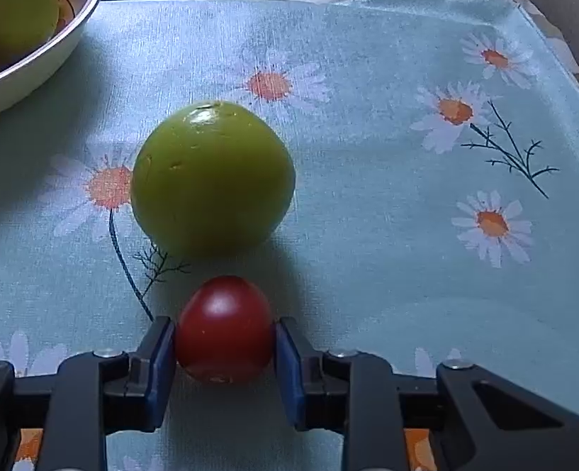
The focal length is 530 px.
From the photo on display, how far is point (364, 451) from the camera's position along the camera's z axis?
0.225 feet

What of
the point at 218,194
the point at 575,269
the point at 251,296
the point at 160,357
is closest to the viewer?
the point at 160,357

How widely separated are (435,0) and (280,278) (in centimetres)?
27.0

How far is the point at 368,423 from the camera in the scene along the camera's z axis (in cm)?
7.6

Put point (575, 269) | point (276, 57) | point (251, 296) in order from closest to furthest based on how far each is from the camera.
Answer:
point (251, 296)
point (575, 269)
point (276, 57)

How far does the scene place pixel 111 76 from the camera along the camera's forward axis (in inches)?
9.79

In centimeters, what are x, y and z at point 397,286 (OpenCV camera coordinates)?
(4.1, 1.9, 19.6)

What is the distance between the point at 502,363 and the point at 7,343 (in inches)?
6.97

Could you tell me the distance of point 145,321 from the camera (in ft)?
0.573

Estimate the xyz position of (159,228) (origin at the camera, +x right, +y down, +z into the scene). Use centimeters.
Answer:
(-4.3, -0.2, 17.0)

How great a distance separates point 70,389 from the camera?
8.1cm

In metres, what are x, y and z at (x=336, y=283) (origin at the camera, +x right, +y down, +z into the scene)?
(0.018, 0.018, 0.194)

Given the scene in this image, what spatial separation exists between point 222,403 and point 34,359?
0.065 meters

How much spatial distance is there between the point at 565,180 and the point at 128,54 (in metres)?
0.238

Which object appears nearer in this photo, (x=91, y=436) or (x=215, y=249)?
(x=91, y=436)

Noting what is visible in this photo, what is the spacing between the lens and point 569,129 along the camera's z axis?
0.864 ft

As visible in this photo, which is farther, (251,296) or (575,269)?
(575,269)

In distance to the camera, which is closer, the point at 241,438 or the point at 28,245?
the point at 241,438

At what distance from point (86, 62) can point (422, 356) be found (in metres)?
0.216

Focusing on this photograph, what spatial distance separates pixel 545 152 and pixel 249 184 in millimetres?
175

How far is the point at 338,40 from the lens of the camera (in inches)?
11.41

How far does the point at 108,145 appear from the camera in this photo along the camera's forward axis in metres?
0.220

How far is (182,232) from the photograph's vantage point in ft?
0.553
